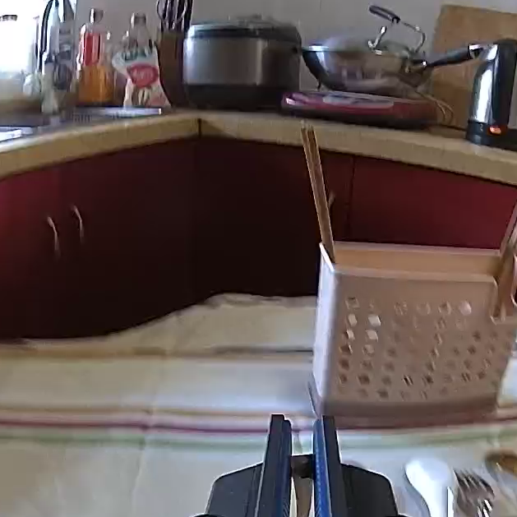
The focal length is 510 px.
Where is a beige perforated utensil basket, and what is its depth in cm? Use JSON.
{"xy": [414, 342], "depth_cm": 40.4}
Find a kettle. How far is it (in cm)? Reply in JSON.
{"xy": [505, 90], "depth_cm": 85.5}
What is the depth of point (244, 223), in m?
1.05
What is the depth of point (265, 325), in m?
0.62
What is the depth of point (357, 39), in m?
0.98
